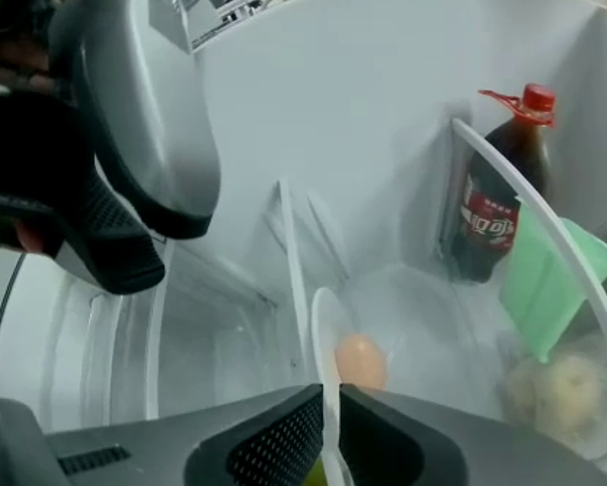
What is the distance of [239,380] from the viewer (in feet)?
1.319

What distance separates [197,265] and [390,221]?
304mm

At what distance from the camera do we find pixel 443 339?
0.307 m

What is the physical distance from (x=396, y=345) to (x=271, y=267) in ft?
0.853

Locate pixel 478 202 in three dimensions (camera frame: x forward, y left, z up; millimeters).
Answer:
(210, -196, 54)

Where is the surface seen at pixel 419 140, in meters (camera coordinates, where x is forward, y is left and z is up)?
(0.220, -0.124, 0.118)

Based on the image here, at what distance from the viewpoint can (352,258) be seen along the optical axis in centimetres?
38.5

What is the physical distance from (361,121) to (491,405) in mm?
438

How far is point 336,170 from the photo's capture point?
0.808ft

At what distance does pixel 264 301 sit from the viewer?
1.496 feet

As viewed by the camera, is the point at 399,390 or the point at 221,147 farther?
the point at 399,390

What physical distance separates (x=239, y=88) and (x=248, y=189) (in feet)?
0.353

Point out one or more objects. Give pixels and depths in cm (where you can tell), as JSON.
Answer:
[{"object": "cola bottle", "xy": [488, 214], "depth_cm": 20.0}, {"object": "plate", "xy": [322, 332], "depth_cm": 13.9}, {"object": "egg", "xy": [361, 361]}]

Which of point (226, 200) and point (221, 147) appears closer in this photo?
point (221, 147)

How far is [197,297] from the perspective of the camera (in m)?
0.381

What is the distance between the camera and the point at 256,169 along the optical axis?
0.233 meters

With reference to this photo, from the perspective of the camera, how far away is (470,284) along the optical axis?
33.2 cm

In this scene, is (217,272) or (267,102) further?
(217,272)
